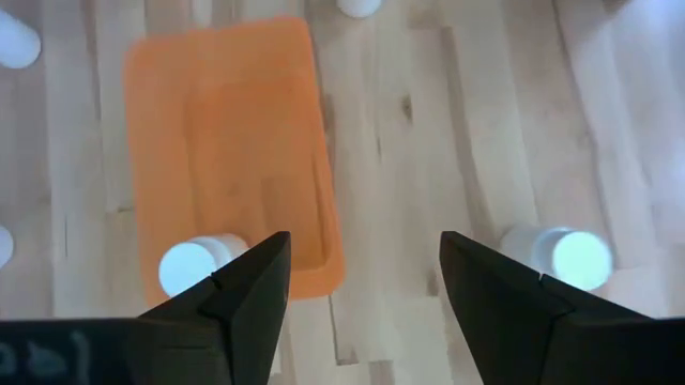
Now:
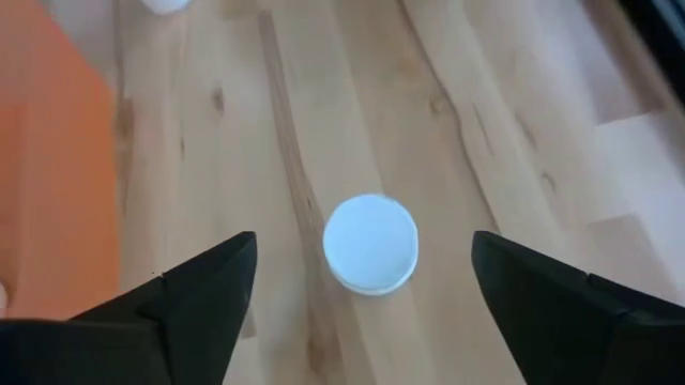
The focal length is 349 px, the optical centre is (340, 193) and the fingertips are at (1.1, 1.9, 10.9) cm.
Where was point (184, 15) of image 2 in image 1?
[373, 18]
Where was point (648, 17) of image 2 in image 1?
out of view
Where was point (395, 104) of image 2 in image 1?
[550, 135]
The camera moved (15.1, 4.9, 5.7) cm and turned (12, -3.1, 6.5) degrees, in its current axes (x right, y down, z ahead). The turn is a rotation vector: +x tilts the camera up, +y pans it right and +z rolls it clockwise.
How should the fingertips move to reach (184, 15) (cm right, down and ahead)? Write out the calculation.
In image 1: (373, 18)
Lens distortion: small
Corrected for the turn = (373, 18) rotated by (-12, 3.1, -6.5) degrees = (374, 98)
Disparity in x = 374 - 184 = 190 px
Pixels from centre = 374 - 340 = 34 px
Depth = (focal length * move right - pixels from centre * move ahead) / disparity = (349 * 15.1 - 34 * 5.7) / 190 = (5269.9 - 193.8) / 190 = 5076.1 / 190 = 26.7 cm
Right of the camera ≈ -12.0 cm
Down from the camera ≈ -13.8 cm
Offset = (right, down, depth) - fingertips = (-12.0, -13.8, 26.7) - (1.1, 1.9, 10.9) = (-13.1, -15.7, 15.8) cm
If I closed now, would that point be between the fingertips? no
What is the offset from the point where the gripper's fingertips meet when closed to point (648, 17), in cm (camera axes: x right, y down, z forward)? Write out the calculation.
In image 1: out of view, so can't triangulate
Depth ≈ 22.2 cm
Right of the camera ≈ 19.8 cm
Down from the camera ≈ -11.3 cm
Offset = (right, down, depth) - fingertips = (19.8, -11.3, 22.2) - (1.1, 1.9, 10.9) = (18.7, -13.2, 11.3) cm
If I closed now, would that point be between the fingertips? no
